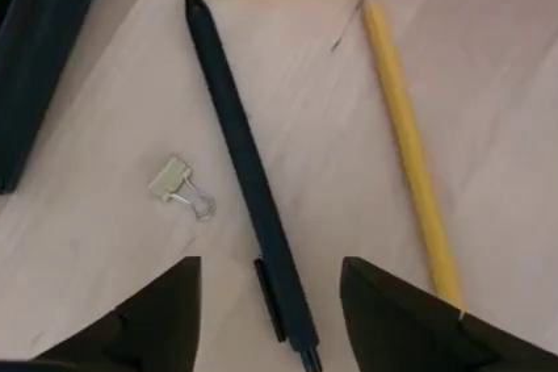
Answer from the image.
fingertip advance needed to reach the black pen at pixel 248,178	4.7 cm
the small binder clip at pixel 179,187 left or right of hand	Left
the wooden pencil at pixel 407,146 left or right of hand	Right
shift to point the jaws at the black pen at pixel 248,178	Left: 0.0 cm, up: 1.2 cm
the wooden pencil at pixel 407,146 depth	14.8 cm
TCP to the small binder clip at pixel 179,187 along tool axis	5.2 cm
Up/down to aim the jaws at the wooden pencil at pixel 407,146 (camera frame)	Up
